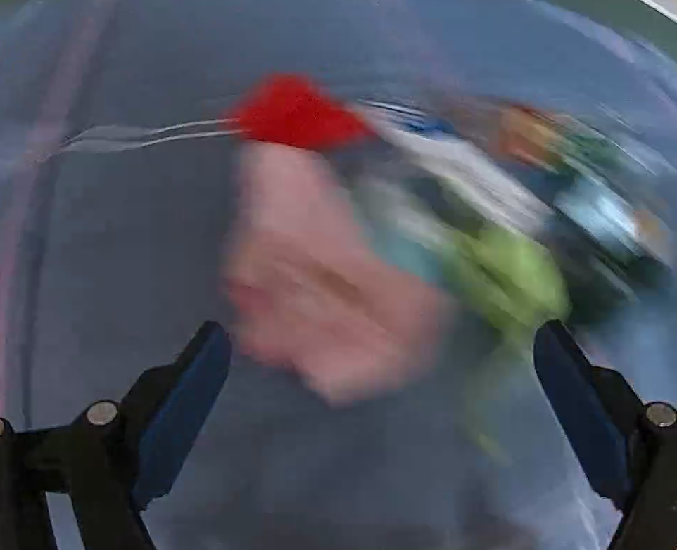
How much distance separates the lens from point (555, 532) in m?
0.165

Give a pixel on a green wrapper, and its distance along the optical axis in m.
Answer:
(511,280), 0.207 m

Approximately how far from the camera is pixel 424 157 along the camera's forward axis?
0.860ft

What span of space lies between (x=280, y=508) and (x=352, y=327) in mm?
88

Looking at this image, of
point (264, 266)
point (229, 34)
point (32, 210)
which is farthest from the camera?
point (229, 34)

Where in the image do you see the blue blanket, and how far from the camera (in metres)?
[117, 252], 0.226 metres

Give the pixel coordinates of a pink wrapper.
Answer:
[321,294]

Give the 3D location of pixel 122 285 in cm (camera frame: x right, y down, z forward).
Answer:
(-11.8, 0.9, 21.6)

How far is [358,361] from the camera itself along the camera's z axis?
0.187 meters

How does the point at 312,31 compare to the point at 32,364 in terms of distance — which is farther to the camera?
the point at 312,31

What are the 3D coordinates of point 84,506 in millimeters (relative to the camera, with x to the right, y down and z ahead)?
(-41, 39, 54)

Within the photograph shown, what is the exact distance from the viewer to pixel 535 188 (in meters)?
0.257

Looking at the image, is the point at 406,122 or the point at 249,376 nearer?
the point at 249,376

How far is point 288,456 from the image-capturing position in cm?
18.2

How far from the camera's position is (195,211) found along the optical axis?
24.6 cm

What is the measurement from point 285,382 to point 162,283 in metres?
0.085

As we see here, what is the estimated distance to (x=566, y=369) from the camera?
0.300ft

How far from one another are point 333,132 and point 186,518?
239 mm

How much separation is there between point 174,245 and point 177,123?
0.351ft

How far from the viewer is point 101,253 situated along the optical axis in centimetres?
22.4
